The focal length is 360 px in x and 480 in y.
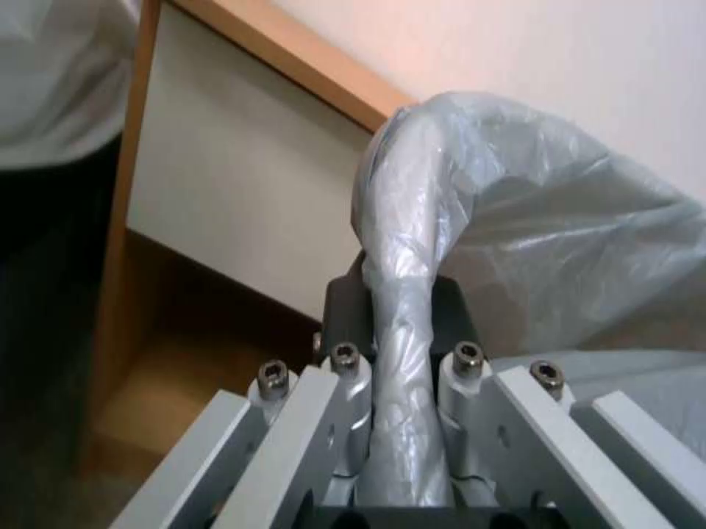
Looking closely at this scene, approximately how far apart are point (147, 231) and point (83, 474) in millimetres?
276

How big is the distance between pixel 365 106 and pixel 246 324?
439 mm

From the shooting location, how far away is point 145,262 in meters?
0.394

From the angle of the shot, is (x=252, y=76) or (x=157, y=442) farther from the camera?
(x=157, y=442)

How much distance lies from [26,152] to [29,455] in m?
0.312

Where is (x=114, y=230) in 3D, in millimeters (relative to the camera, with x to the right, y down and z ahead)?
(-209, -23, 311)

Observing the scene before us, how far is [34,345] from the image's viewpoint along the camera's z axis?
1.585 feet

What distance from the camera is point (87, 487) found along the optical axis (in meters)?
0.417

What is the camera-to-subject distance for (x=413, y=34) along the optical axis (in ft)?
1.820

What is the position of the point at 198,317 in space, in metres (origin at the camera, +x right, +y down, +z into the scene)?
(-0.250, 0.063, 0.578)

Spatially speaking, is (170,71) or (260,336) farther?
(260,336)

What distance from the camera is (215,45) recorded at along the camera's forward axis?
251 mm

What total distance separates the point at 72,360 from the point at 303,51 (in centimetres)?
46.9

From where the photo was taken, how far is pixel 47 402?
45.1cm

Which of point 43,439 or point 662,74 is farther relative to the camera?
point 662,74

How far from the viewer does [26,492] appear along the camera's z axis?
1.278 feet

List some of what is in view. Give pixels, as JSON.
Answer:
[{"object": "garbage bag", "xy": [551, 220]}]

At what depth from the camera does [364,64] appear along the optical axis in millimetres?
566
